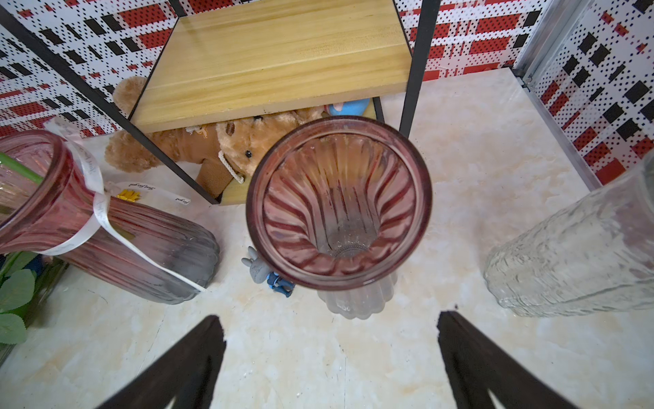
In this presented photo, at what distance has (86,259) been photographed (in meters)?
0.206

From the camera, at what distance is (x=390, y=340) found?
0.270m

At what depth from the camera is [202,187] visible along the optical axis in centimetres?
35.4

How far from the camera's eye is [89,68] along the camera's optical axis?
1.438 ft

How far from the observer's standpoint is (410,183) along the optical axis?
125 millimetres

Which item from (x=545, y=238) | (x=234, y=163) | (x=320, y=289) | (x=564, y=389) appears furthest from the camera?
(x=234, y=163)

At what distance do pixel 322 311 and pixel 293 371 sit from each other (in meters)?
0.070

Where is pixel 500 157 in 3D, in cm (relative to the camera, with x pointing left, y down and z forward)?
(-26.9, -6.3, 35.9)

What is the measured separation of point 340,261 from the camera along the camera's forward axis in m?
0.118

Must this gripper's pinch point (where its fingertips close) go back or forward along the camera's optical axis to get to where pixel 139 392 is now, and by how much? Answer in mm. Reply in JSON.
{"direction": "back", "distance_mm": 36}

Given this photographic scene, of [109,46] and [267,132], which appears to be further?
[109,46]

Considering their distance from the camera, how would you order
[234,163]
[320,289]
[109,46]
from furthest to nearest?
[109,46]
[234,163]
[320,289]

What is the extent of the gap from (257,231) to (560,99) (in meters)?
0.581

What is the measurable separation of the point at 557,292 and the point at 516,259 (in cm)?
4.2

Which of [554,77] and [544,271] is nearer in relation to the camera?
[544,271]

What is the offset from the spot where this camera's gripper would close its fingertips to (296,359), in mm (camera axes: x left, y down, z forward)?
(39, 126, 179)

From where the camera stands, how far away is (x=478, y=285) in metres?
0.284

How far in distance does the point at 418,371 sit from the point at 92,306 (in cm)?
46.0

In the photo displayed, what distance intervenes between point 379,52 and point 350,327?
0.289 meters

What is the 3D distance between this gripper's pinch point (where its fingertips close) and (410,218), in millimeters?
62

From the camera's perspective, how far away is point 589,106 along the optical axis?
0.371 meters

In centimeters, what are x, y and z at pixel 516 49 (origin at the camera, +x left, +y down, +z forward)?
(-36.2, -27.3, 44.0)

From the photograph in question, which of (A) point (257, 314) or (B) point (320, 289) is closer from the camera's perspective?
(B) point (320, 289)

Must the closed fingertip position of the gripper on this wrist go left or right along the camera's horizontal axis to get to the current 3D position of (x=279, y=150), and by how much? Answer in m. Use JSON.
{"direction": "left", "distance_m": 0.031}

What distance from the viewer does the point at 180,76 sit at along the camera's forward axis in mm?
261

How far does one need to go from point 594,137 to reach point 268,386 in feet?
1.941

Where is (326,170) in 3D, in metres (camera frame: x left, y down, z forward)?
(0.002, -0.020, 0.161)
